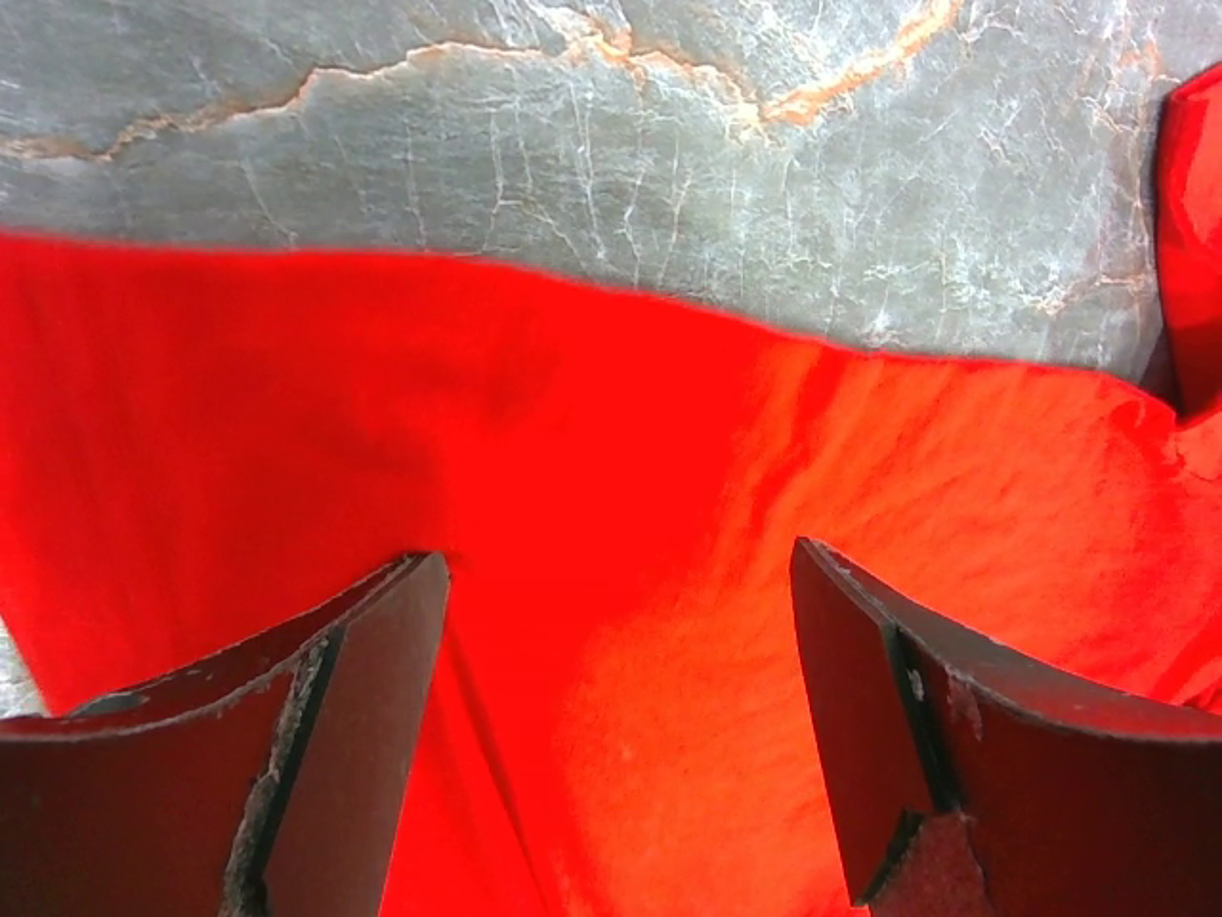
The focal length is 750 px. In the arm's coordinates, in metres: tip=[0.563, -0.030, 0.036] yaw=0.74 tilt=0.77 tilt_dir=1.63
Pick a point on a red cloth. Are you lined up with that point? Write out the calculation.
Red cloth: at (235, 428)
Spot straight below the gripper: (561, 519)
Offset right in the picture ≈ -0.062 m
Offset up in the picture ≈ 0.030 m
Picture right, in the arm's axes = (cos(yaw), sin(yaw)) = (cos(0.74), sin(0.74)) = (0.738, 0.674)
Picture up, in the arm's axes = (-sin(yaw), cos(yaw)) = (-0.674, 0.738)
Move = offset right × picture right + offset up × picture up = -0.062 × (0.738, 0.674) + 0.030 × (-0.674, 0.738) = (-0.066, -0.020) m
Goal = tip + move = (0.563, -0.030) + (-0.066, -0.020) = (0.497, -0.050) m
Distance to move = √((-0.066)² + (-0.020)²) = 0.069 m
Lined up (within 0.02 m)? 0.069 ≥ 0.02, so no
